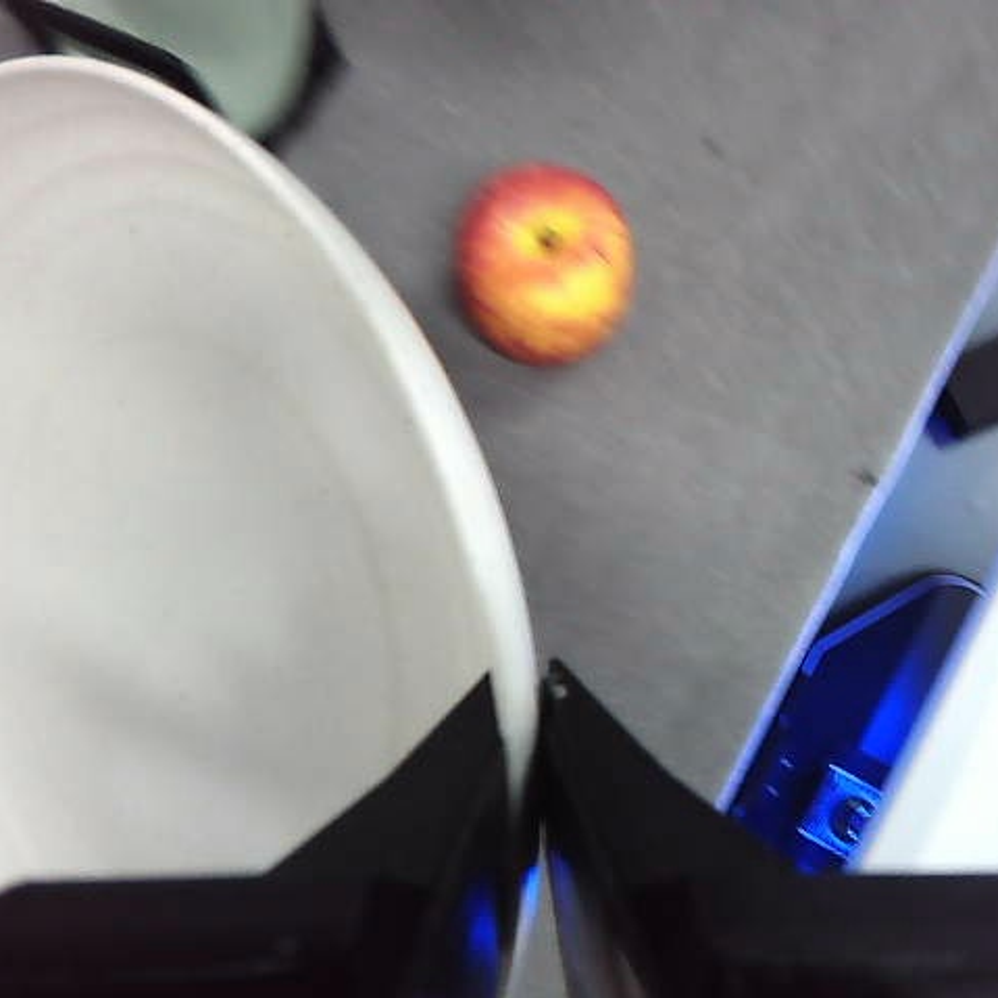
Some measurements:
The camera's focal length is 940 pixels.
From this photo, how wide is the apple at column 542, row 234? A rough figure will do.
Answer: Probably around 7cm.
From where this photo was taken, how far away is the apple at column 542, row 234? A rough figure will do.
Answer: The apple at column 542, row 234 sits about 35cm away.
